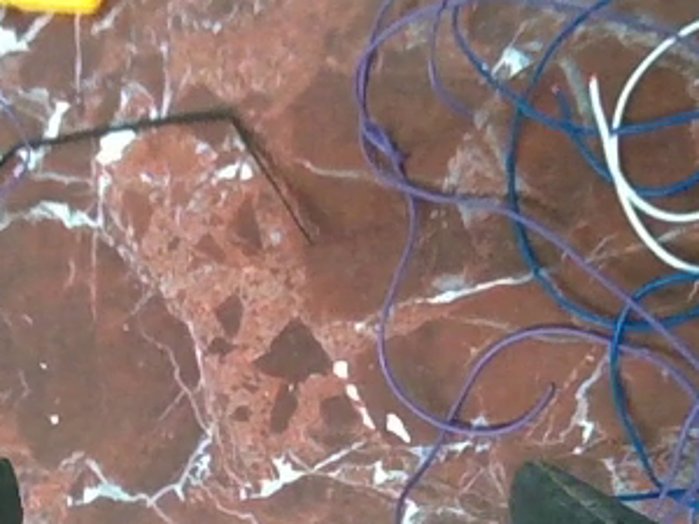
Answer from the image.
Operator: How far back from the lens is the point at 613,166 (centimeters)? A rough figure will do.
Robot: That's 30 cm.
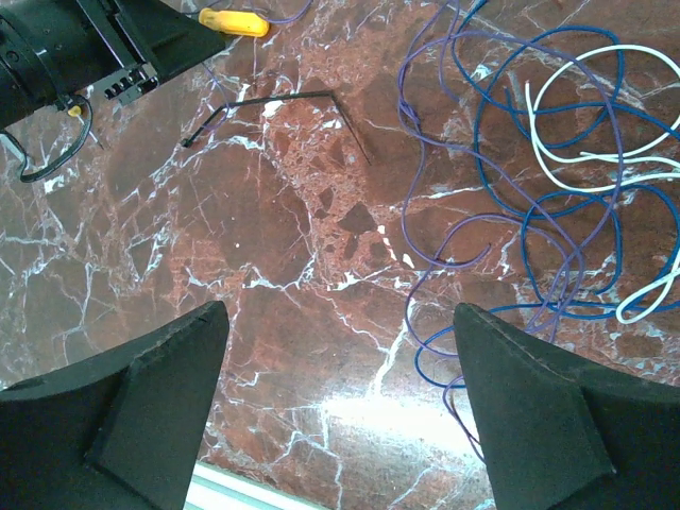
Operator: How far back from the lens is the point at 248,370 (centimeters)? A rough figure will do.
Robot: That's 36 cm.
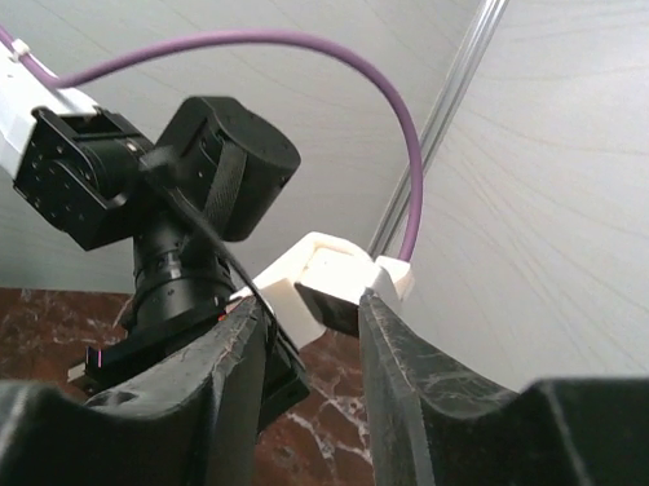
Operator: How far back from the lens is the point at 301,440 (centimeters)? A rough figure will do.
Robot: That's 69 cm.
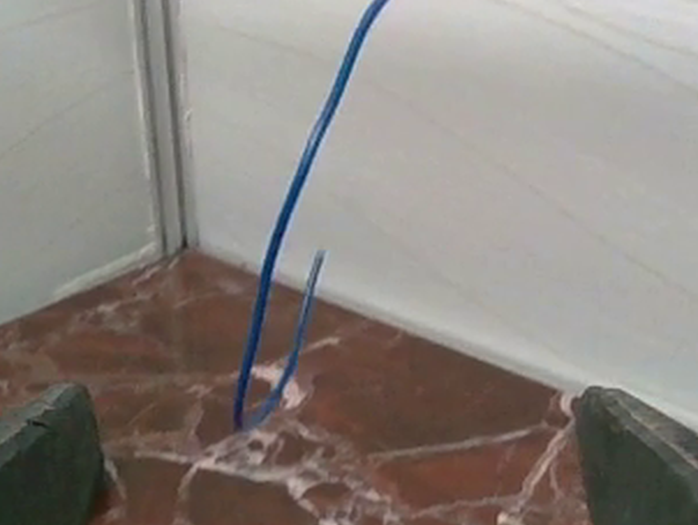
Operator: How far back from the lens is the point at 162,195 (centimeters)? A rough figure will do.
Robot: That's 89 cm.
